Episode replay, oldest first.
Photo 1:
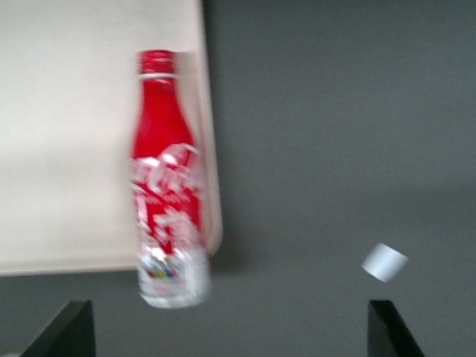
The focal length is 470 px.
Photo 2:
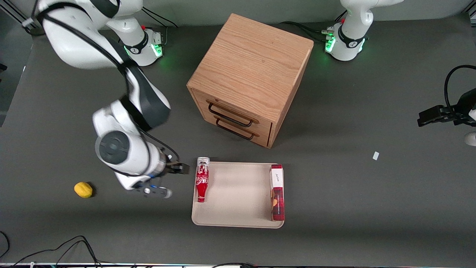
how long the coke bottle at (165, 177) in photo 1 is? ~19.7 cm
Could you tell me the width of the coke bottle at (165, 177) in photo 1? ~5.2 cm
